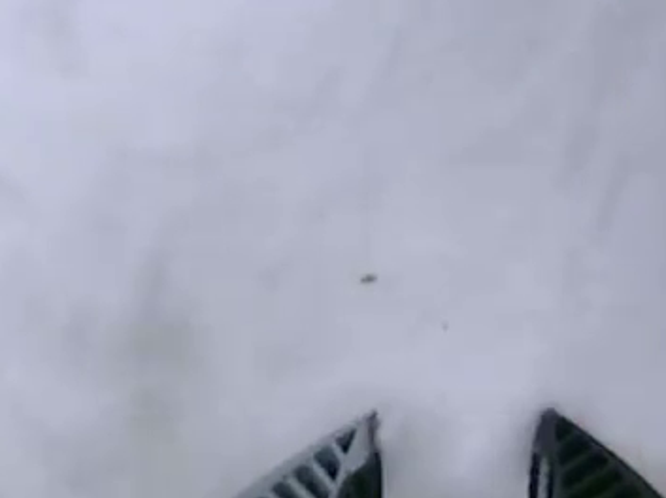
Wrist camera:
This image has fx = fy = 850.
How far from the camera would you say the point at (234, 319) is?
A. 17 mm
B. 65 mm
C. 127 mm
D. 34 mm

C. 127 mm

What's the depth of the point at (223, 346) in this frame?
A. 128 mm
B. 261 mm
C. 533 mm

A. 128 mm

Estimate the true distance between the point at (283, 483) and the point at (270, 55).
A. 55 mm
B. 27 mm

A. 55 mm

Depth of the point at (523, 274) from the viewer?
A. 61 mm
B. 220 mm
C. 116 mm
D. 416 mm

C. 116 mm

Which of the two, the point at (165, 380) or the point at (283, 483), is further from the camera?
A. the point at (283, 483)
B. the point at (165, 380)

B. the point at (165, 380)

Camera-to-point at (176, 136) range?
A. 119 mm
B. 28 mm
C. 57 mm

A. 119 mm

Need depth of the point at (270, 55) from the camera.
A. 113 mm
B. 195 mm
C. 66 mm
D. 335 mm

A. 113 mm

